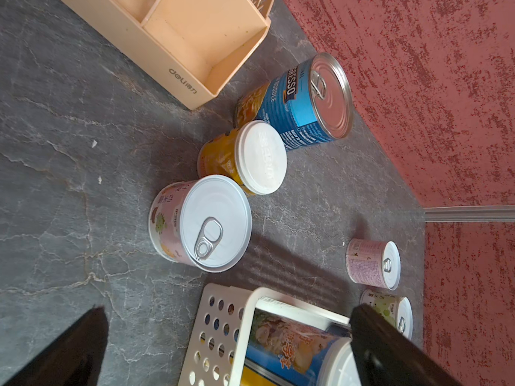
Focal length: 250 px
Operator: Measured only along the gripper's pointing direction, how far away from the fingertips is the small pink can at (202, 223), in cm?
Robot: roughly 10.4cm
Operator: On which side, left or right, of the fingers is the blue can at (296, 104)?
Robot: right
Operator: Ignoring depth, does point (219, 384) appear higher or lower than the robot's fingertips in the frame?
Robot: lower
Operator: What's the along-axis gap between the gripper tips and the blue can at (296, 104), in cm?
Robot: roughly 19.0cm
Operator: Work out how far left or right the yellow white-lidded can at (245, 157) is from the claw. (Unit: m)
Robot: right: 0.015m
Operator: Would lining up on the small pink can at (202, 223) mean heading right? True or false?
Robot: false
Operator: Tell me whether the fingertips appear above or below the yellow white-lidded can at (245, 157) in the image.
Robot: below
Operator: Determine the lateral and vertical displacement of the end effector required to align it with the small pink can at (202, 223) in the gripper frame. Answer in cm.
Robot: left: 2.1cm, then down: 3.6cm
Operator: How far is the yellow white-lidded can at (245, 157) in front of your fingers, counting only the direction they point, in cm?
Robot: roughly 14.4cm
